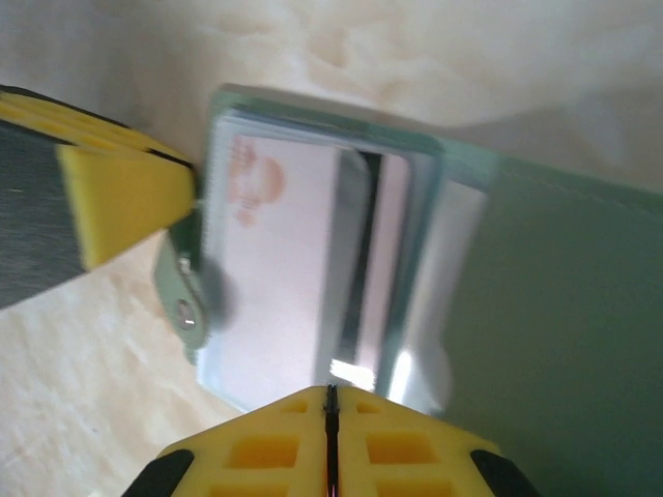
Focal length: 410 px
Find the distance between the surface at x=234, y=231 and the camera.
Approx. 12.7 centimeters.
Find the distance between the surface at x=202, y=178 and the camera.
Approx. 14.6 centimeters.
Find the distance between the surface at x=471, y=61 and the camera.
Approx. 9.3 centimeters.
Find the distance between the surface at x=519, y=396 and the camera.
Approx. 10.1 centimeters.
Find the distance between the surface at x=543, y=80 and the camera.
Approx. 8.6 centimeters.
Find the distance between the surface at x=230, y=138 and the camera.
Approx. 12.5 centimeters.
